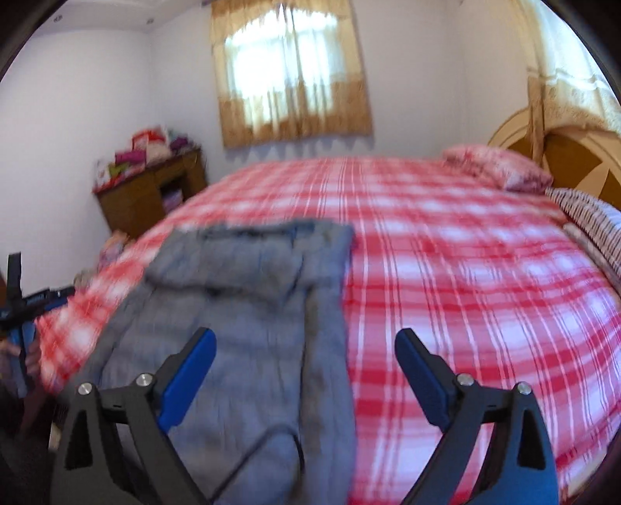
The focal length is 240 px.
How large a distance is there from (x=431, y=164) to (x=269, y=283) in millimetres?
1192

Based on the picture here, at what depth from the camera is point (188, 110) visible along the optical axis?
1.92 metres

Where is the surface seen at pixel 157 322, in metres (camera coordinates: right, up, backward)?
(-0.258, -0.101, -0.359)

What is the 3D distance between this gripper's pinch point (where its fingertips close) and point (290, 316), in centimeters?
21.2

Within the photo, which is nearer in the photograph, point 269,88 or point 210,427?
point 210,427

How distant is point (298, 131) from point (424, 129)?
46.04 inches

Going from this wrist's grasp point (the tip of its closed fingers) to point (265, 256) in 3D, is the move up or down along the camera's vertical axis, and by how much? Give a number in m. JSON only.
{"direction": "up", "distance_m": 0.052}

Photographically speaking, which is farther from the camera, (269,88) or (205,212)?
(269,88)

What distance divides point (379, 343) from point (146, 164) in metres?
2.12

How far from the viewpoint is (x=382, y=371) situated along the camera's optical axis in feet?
0.84

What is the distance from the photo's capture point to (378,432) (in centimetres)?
19.5

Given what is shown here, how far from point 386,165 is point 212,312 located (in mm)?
1108

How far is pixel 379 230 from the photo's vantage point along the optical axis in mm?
539

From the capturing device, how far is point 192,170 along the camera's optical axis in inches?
81.13

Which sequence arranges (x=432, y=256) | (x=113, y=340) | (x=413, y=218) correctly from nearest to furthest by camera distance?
(x=113, y=340) < (x=432, y=256) < (x=413, y=218)

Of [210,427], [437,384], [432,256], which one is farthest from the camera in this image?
[432,256]

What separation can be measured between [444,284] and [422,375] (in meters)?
0.34

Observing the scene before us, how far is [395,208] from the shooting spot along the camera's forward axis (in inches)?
24.93

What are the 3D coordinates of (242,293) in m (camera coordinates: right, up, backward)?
(-0.099, -0.047, -0.385)

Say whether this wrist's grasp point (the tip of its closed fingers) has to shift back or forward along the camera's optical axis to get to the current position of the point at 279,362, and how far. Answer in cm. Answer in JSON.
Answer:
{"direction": "forward", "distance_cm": 15.7}

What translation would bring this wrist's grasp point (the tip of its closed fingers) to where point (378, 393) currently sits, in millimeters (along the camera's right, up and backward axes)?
(86, -110, -105)

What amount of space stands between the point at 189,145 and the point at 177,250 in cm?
214.4

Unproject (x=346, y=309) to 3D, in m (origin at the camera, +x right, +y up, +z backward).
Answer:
(0.067, -0.066, -0.351)

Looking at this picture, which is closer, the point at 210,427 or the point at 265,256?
the point at 210,427

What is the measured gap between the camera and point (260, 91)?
5.694ft

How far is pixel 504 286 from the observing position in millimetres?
323

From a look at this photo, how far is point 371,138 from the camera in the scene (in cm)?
187.9
